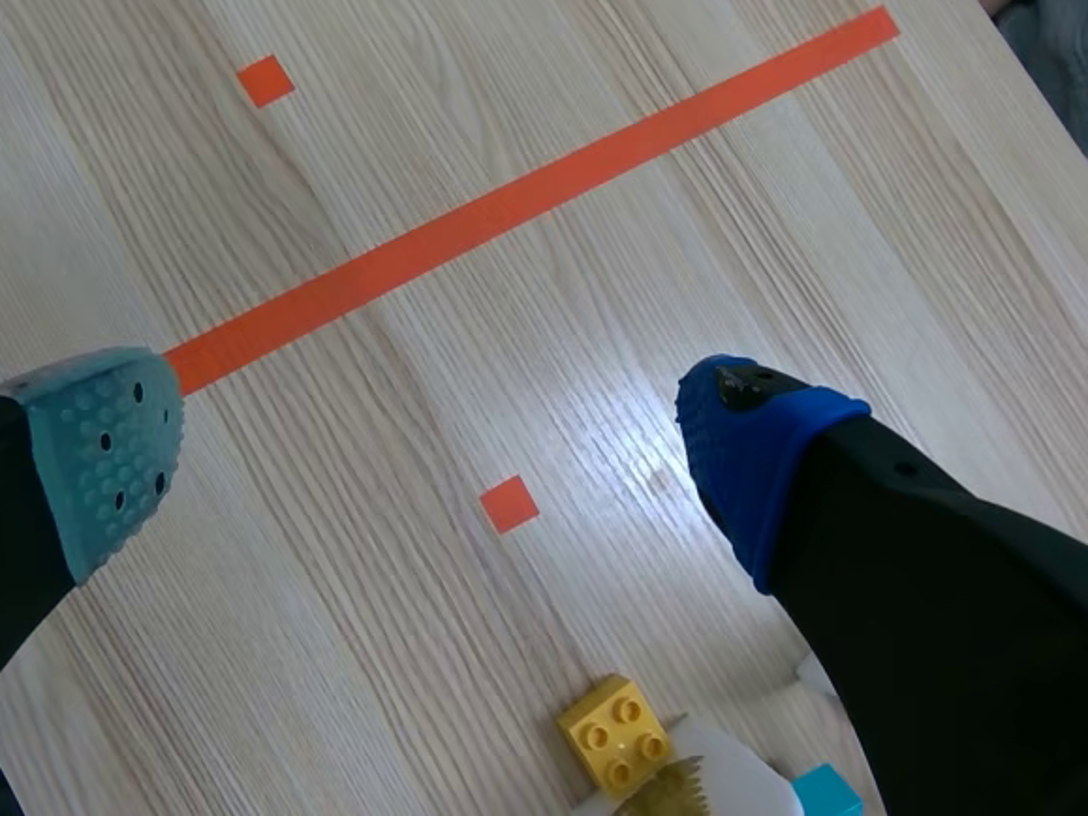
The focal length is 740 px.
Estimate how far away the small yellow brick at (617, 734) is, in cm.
28.7
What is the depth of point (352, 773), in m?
0.283
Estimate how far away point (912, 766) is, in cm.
7.7
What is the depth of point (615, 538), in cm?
32.3
